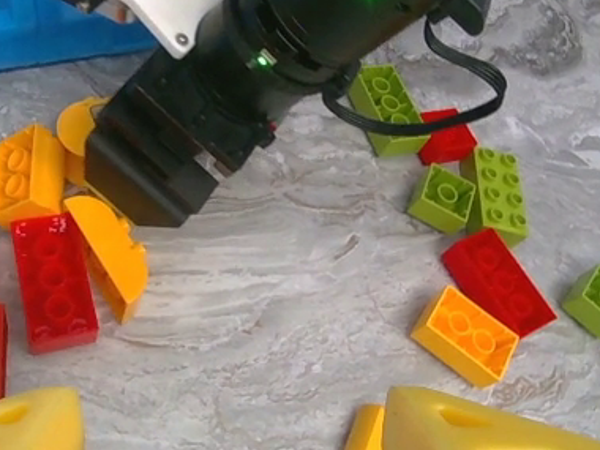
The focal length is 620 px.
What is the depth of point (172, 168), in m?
0.279
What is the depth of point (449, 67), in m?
0.485
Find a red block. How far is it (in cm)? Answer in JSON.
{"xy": [60, 313], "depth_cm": 29.1}
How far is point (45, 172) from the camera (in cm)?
31.7
